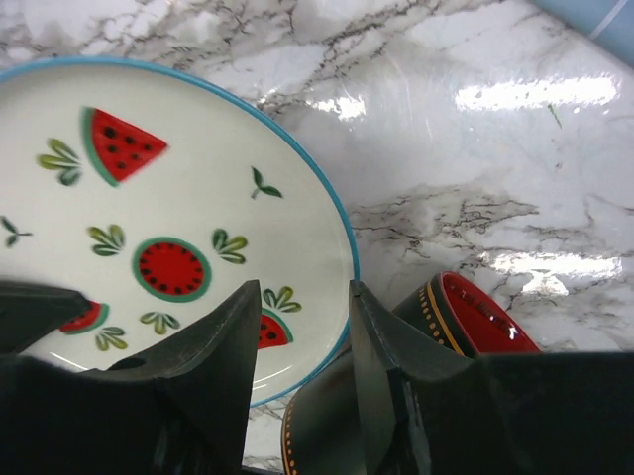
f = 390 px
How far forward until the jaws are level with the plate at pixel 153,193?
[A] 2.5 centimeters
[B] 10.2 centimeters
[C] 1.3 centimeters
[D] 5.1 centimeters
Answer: D
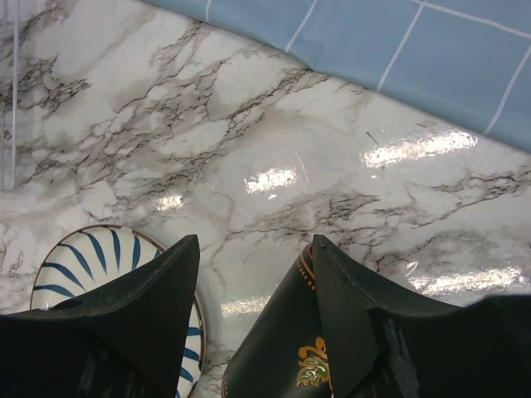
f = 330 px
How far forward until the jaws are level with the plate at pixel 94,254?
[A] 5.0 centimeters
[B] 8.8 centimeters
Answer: B
